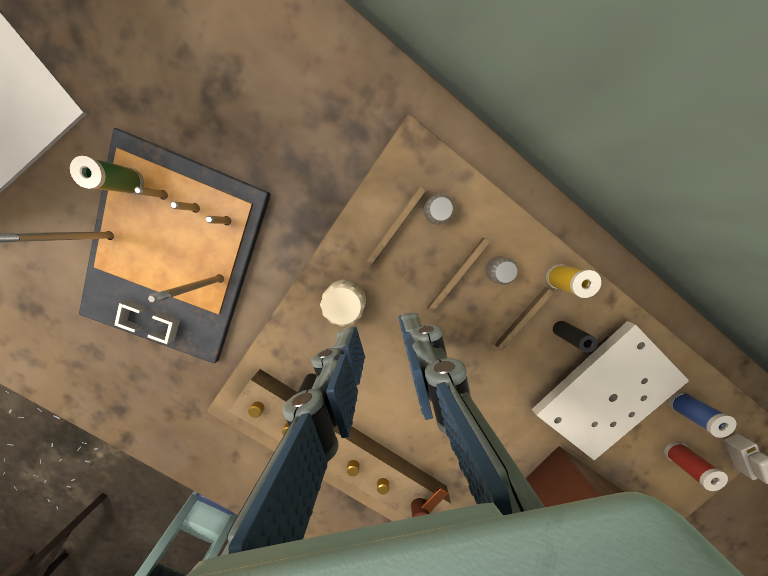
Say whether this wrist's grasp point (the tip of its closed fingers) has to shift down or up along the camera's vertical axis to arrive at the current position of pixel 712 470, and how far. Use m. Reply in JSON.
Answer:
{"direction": "down", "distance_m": 0.130}

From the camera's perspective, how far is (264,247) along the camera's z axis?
254mm

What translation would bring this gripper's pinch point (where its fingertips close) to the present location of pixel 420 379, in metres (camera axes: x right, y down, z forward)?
(0.017, 0.000, -0.054)

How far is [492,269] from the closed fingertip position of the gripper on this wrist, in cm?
12.7

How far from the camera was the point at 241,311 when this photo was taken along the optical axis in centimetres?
26.7

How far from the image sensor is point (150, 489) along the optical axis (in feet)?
4.47

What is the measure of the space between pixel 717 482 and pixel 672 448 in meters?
0.03

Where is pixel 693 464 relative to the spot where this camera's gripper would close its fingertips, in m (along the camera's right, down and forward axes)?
(0.299, 0.132, 0.097)

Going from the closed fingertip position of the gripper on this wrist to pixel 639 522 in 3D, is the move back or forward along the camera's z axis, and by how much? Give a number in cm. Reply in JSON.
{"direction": "back", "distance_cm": 13.3}

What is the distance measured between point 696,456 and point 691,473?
0.02m

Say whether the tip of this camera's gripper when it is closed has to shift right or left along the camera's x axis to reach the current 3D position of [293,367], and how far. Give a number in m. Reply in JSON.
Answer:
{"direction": "left", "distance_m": 0.087}

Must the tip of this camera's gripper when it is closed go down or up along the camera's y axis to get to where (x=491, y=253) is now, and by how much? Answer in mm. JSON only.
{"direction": "up", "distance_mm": 69}

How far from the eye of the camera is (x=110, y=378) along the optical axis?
283 millimetres

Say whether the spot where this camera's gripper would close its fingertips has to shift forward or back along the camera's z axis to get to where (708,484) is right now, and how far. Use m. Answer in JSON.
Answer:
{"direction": "forward", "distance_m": 0.087}

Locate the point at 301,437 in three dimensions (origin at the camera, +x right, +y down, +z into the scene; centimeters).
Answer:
(-2.8, 5.1, 9.3)

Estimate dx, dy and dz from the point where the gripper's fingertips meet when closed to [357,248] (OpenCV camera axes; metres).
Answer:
(-0.022, -0.073, 0.076)

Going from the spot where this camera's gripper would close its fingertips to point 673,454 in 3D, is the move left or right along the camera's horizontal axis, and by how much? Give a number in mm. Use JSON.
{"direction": "right", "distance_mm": 297}

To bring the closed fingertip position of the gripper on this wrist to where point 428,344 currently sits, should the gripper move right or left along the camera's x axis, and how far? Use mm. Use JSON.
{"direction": "right", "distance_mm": 23}

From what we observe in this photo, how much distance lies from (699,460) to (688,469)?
0.043 ft

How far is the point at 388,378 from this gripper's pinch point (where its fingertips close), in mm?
116
